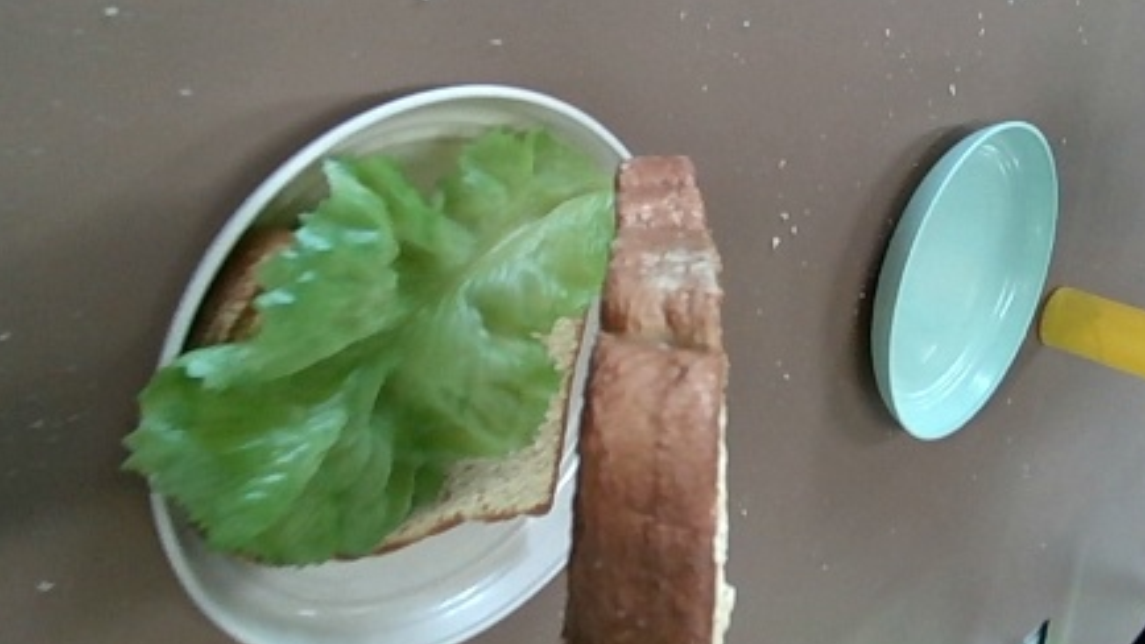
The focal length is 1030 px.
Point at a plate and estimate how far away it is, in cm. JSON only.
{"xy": [964, 270], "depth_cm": 65.3}
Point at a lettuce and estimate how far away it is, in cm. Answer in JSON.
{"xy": [397, 362], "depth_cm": 30.7}
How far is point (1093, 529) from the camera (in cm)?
114.5
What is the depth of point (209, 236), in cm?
28.6
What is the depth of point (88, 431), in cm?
27.6
